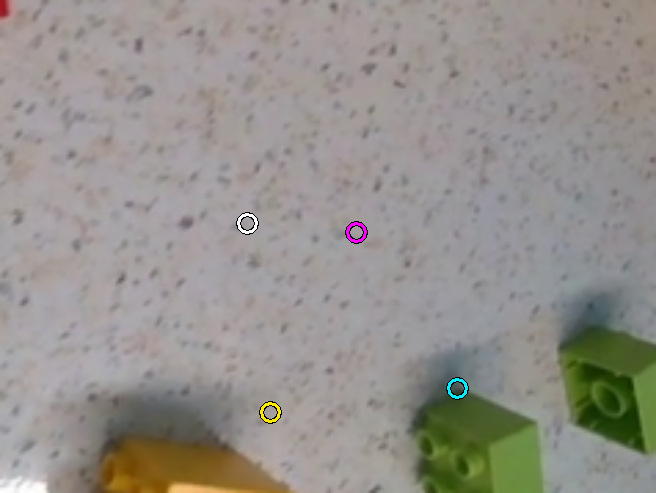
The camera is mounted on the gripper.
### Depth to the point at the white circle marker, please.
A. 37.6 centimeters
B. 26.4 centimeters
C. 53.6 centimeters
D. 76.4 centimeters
B. 26.4 centimeters

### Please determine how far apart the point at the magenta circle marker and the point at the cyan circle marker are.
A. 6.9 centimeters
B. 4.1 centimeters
A. 6.9 centimeters

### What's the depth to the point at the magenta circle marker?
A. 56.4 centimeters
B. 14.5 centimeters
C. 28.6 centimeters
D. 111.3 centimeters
C. 28.6 centimeters

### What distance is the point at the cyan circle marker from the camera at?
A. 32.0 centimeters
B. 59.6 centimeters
A. 32.0 centimeters

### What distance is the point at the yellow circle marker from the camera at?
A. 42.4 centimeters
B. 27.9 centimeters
B. 27.9 centimeters

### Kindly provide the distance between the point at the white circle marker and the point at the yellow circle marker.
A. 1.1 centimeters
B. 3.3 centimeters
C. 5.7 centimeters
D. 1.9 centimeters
C. 5.7 centimeters

